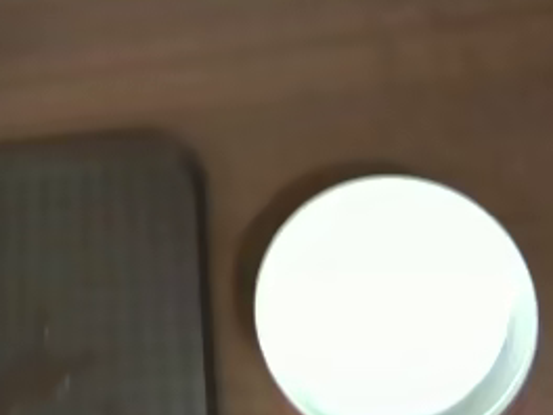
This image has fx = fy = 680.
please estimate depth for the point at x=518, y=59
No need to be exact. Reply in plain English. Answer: It's roughly 56 centimeters from the lens.
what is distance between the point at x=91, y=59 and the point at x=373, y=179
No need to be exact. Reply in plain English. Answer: About 26 centimeters.
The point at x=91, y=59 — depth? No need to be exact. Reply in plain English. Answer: Roughly 58 centimeters.
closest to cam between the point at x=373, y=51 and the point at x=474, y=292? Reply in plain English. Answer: The point at x=474, y=292 is in front.
